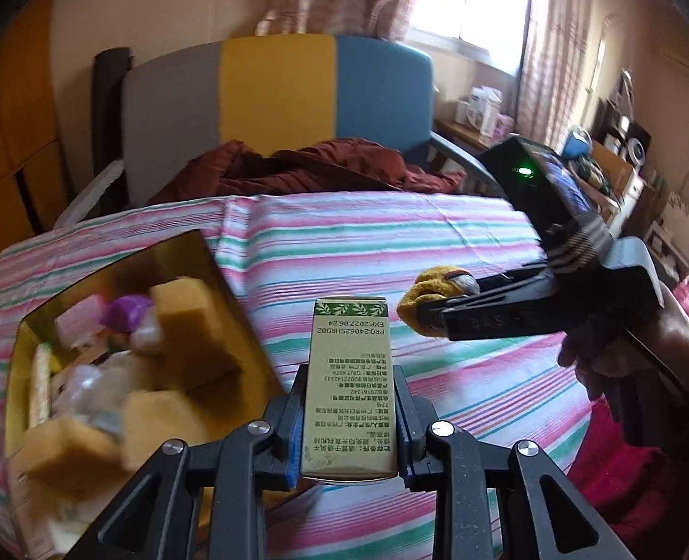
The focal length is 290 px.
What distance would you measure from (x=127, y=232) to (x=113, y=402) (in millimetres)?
345

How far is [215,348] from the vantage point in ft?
0.658

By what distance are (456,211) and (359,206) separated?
18.4 cm

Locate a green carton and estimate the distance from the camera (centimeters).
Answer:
(348, 386), 9.2 centimeters

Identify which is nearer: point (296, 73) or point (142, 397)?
point (142, 397)

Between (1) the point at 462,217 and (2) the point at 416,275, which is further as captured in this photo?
(1) the point at 462,217

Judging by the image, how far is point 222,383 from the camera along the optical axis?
0.717 ft

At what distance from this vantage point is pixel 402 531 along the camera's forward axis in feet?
0.453

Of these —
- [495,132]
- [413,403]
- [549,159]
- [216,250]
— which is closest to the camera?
[413,403]

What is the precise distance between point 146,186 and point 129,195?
0.278 feet

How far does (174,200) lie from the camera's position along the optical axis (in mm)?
504

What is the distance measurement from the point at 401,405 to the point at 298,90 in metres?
0.983

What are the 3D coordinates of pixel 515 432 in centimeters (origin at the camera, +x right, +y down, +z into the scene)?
(15.3, 13.4, 19.7)

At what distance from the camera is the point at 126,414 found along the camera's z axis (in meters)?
0.119

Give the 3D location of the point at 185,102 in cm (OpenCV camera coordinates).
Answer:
(-52.0, -59.2, 71.3)

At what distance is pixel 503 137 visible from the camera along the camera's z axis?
1.192 metres

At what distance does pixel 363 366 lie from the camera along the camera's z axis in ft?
0.321

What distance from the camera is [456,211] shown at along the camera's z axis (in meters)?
0.495
